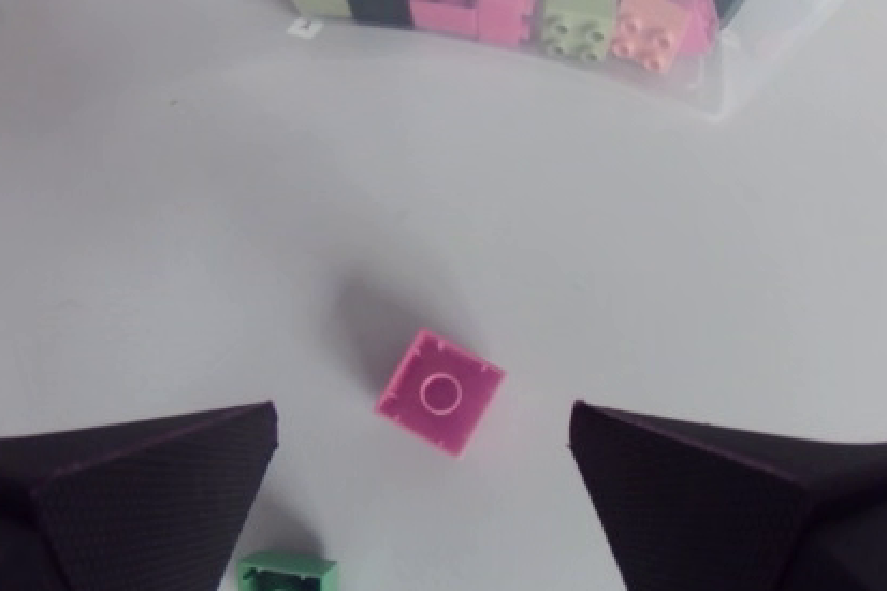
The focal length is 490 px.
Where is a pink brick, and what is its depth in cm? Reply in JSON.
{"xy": [445, 381], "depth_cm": 15.5}
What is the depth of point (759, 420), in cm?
15.8
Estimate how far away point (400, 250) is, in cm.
18.9
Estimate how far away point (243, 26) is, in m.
0.235
